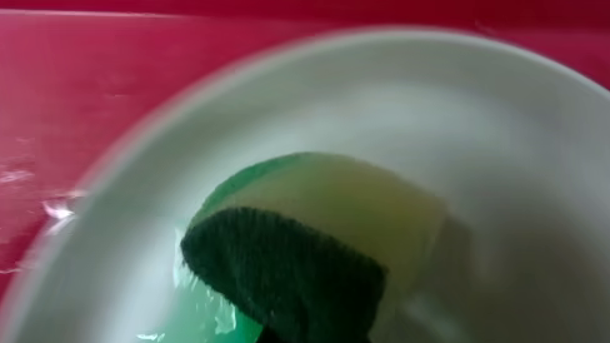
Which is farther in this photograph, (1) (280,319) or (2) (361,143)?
(2) (361,143)

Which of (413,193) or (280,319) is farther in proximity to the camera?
(413,193)

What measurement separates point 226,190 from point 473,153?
0.219 feet

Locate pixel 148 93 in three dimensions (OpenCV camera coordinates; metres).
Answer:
(-0.041, -0.020, 0.107)

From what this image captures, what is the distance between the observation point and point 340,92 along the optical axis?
0.11m

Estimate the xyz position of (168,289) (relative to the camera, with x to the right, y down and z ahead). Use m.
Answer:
(-0.034, 0.030, 0.102)

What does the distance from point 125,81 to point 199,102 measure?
20mm

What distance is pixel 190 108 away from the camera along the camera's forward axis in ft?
0.35

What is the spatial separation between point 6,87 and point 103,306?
0.06 metres

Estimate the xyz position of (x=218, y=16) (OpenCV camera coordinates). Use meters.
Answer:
(-0.023, -0.041, 0.110)

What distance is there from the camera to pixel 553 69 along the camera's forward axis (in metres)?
0.12

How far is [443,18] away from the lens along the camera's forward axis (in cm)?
11.7

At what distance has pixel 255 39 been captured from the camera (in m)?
0.11

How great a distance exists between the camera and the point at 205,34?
4.31 inches

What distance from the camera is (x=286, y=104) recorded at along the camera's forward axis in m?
0.11

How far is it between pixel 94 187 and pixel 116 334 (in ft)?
0.12

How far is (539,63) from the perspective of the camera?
11.7 cm

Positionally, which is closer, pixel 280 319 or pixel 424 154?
pixel 280 319

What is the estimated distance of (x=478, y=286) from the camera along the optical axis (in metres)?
0.11

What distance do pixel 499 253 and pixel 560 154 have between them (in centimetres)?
3.4

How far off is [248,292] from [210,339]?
31mm
